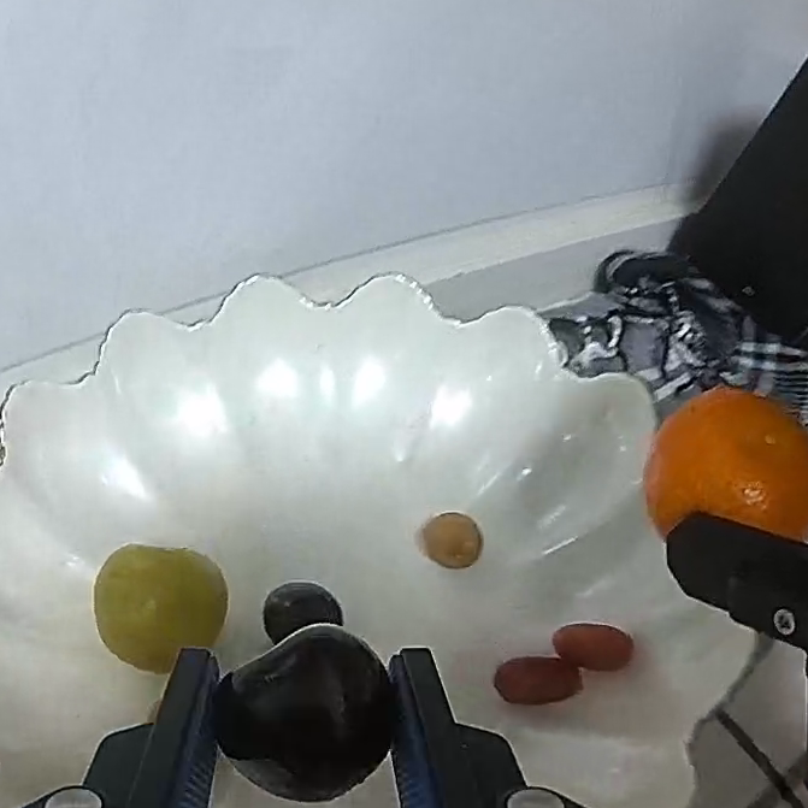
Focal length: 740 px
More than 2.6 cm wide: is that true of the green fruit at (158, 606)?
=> yes
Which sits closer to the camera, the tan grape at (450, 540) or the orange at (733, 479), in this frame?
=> orange
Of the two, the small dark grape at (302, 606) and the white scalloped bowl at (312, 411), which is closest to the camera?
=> small dark grape
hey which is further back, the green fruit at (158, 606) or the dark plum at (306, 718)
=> green fruit
